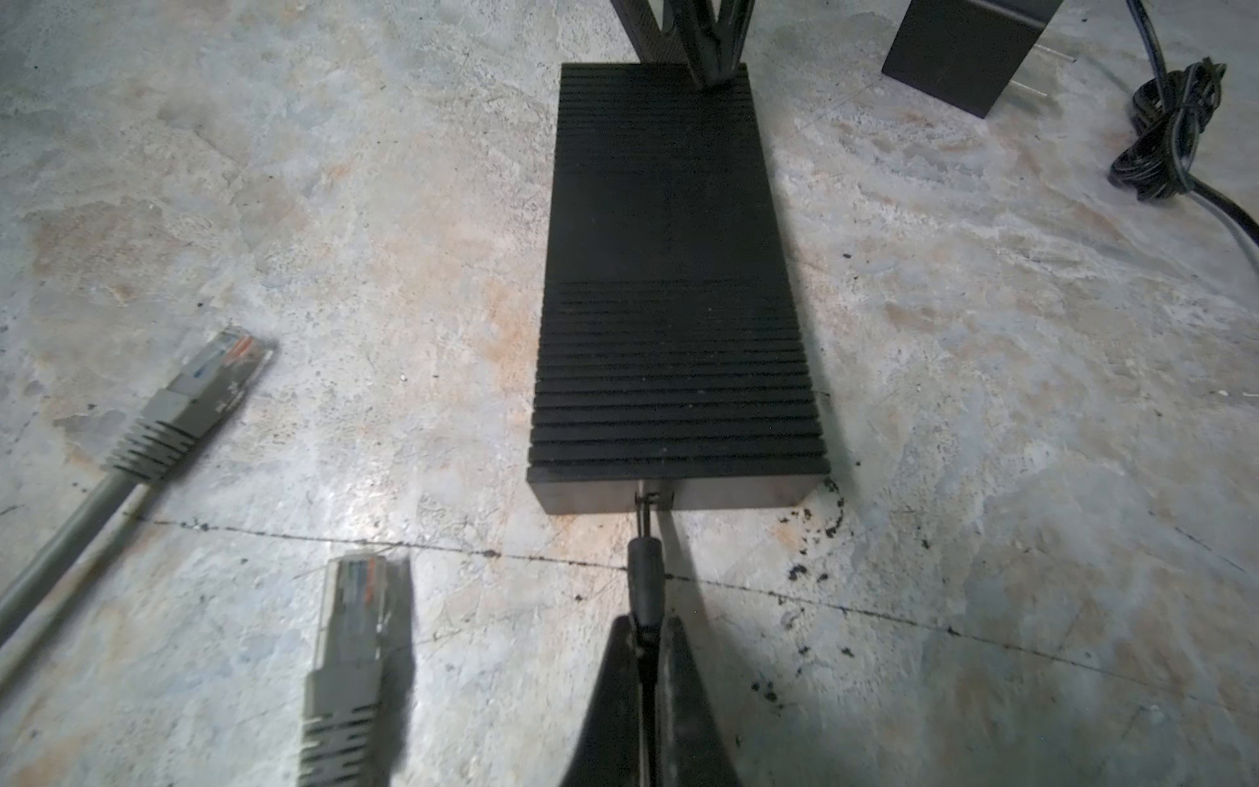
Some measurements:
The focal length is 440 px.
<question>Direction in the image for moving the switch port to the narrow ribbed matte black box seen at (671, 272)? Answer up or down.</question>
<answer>Up.</answer>
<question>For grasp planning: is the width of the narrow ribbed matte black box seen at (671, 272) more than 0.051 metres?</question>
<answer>Yes.</answer>
